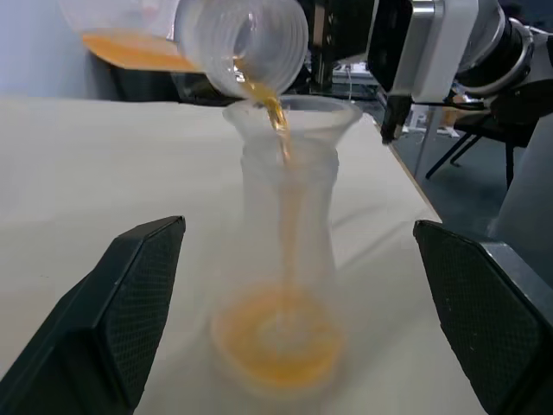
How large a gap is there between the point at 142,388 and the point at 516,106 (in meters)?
0.35

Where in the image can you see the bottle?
(287, 250)

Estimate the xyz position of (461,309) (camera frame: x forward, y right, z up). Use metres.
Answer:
(0.076, 0.042, -0.023)

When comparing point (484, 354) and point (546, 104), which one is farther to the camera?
point (546, 104)

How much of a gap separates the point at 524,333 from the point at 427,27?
13.0cm

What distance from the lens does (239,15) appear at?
15.2 cm

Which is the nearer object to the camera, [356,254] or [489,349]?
[489,349]

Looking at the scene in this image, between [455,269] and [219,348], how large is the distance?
15.7 cm

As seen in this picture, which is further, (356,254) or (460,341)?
(356,254)

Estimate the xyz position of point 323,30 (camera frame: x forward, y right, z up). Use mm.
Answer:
(166, 24, 87)

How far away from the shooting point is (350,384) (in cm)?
18.4

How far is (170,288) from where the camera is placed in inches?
3.54

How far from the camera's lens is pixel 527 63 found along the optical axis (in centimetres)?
26.6

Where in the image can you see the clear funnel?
(295, 114)

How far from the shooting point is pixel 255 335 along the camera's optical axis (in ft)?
0.68

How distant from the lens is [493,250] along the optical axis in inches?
2.78

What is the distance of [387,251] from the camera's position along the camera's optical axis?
0.966 feet

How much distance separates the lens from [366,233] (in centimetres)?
31.5

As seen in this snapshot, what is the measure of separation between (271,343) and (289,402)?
0.04m
